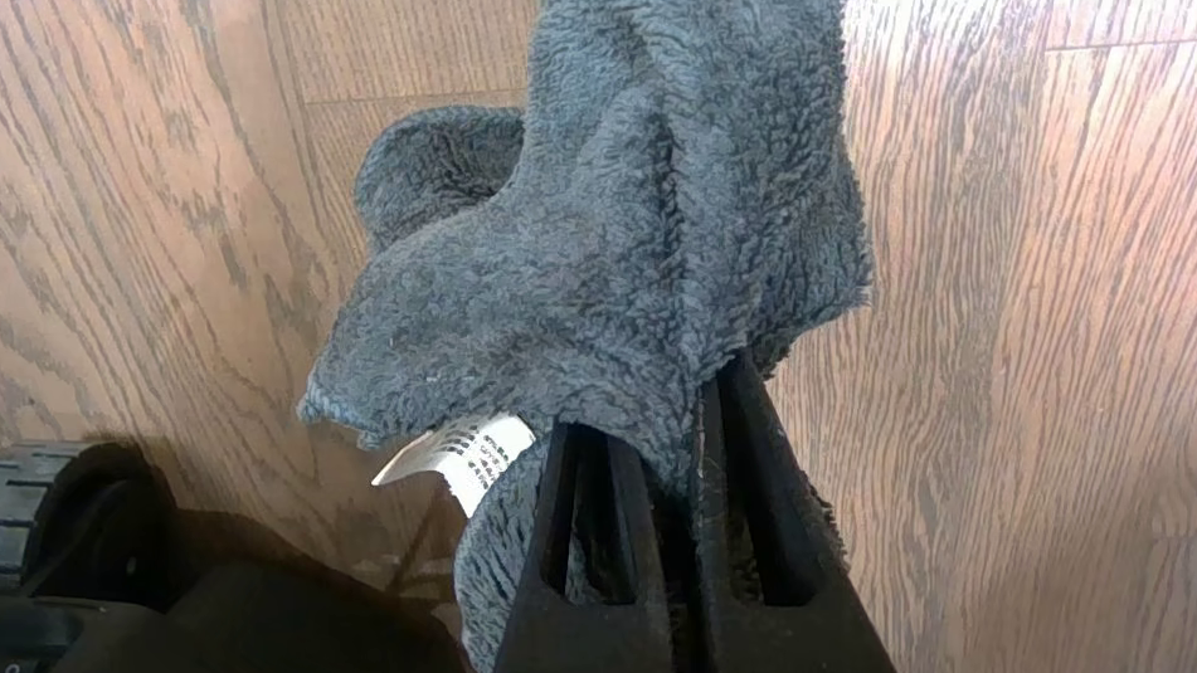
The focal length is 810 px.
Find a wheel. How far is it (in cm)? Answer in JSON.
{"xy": [19, 521], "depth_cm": 42.5}
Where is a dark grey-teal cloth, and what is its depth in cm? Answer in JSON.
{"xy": [618, 235], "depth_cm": 10.6}
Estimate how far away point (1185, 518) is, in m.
0.532
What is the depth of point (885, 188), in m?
0.429
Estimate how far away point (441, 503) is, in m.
0.539
